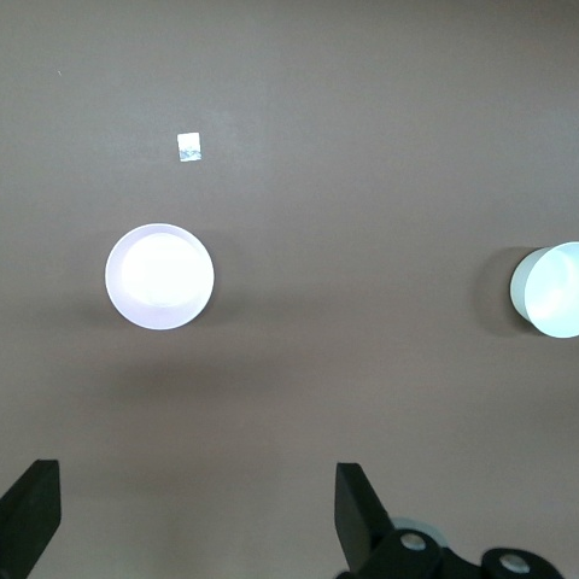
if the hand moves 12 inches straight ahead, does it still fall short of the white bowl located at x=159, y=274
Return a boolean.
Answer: True
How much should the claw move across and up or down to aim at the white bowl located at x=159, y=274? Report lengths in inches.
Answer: Left: 2.9 inches, then up: 2.0 inches
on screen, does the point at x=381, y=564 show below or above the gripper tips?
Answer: Below
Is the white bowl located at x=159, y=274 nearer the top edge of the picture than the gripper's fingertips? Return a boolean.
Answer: True
